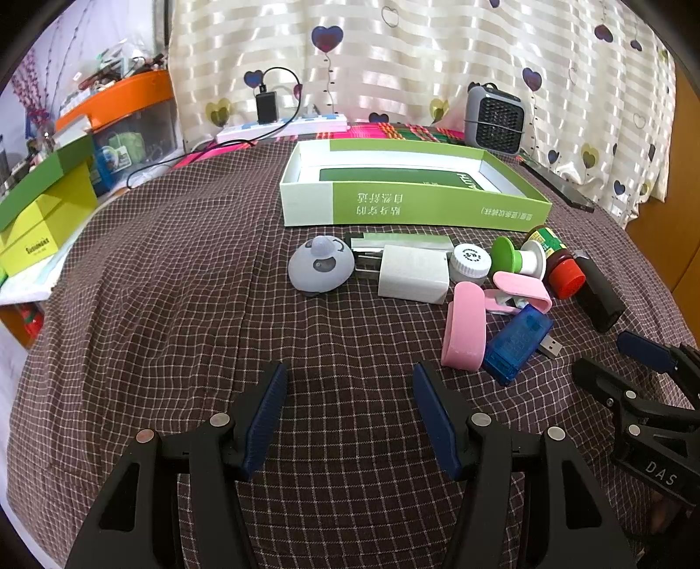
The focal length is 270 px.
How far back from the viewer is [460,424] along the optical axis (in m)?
0.071

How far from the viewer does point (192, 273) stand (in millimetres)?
172

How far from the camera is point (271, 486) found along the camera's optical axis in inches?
3.37

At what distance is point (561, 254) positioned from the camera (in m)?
0.149

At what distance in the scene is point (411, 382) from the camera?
11.9cm

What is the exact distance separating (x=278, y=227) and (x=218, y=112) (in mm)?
499

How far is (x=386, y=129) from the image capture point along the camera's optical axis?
465mm

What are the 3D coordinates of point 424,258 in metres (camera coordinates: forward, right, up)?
(0.153, 0.044, 0.023)

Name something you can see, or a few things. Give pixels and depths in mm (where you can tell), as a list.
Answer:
- plugged charger [267, 108]: 400 mm
- grey round gadget [320, 268]: 147 mm
- white cap [470, 263]: 153 mm
- blue USB tester [519, 344]: 114 mm
- orange-lidded bin [125, 110]
- white charger [414, 274]: 144 mm

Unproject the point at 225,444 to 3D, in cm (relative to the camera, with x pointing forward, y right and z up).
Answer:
(6.5, -3.6, -4.3)

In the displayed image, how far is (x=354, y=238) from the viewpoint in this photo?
0.583 ft

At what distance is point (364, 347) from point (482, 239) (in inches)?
5.60

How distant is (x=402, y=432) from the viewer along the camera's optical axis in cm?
10.1

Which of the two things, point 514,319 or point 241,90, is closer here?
point 514,319

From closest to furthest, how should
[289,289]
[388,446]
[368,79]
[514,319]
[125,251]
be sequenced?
[388,446] < [514,319] < [289,289] < [125,251] < [368,79]

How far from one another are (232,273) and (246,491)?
0.133m

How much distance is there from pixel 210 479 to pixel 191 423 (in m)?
0.063

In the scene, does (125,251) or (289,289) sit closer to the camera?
(289,289)
